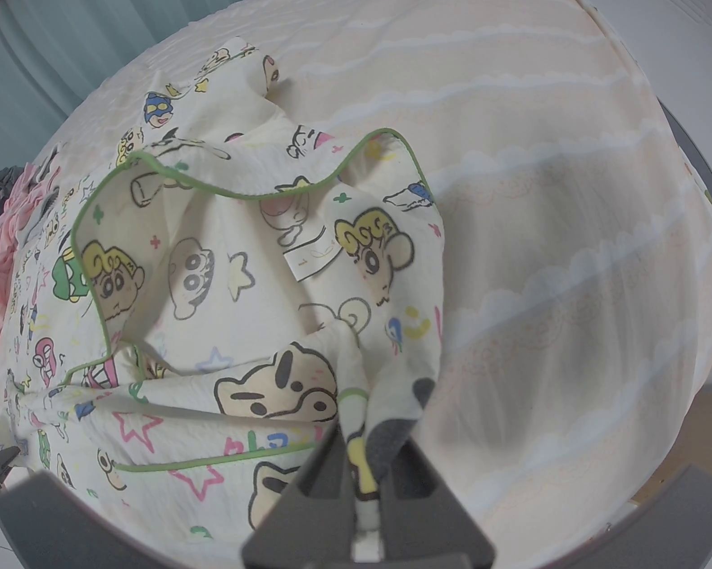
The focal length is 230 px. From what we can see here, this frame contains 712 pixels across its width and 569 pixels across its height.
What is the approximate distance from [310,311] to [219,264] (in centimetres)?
6.1

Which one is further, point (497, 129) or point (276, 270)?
point (497, 129)

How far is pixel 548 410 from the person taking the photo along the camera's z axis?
8.0 centimetres

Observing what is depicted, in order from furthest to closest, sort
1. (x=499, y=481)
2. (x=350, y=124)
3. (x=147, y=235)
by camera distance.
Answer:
(x=350, y=124) > (x=147, y=235) > (x=499, y=481)

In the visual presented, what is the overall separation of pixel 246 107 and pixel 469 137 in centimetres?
13.7

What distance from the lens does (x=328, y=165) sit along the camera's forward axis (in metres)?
0.102

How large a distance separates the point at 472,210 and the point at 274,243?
0.335 feet

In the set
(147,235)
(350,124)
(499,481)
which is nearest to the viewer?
(499,481)

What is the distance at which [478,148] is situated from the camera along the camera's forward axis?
120mm

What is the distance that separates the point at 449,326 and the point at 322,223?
76 millimetres

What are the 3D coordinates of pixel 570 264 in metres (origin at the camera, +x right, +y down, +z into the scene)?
(0.113, -0.011, 0.095)

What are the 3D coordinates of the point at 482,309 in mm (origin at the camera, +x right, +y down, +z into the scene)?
(58, 12, 98)

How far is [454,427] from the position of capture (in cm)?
8.5

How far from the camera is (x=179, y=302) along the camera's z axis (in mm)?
113

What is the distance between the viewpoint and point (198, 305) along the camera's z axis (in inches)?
4.41

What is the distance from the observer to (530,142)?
0.116 metres

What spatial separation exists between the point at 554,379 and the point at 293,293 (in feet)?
0.423

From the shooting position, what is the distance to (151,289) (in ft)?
0.370

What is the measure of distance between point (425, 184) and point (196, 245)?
13.7 centimetres

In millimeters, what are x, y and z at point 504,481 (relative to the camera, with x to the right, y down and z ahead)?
(67, 89, 74)

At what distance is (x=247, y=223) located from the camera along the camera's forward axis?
103 mm

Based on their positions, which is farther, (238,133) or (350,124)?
(350,124)
